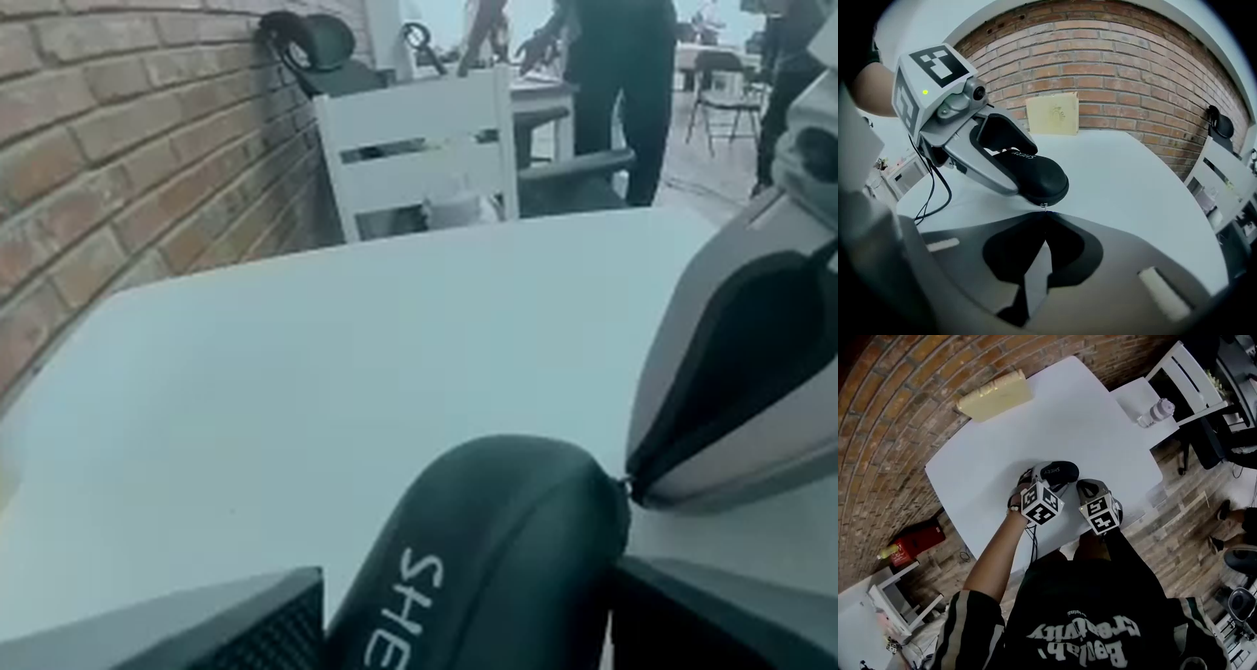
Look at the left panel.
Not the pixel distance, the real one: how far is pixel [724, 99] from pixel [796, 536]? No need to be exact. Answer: About 420 centimetres.
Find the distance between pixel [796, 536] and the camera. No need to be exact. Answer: About 13 centimetres.
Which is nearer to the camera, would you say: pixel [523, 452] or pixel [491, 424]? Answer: Pixel [523, 452].
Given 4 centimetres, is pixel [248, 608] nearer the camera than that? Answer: No.
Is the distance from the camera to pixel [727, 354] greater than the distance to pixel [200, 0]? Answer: No.
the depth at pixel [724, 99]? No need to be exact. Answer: About 290 centimetres.
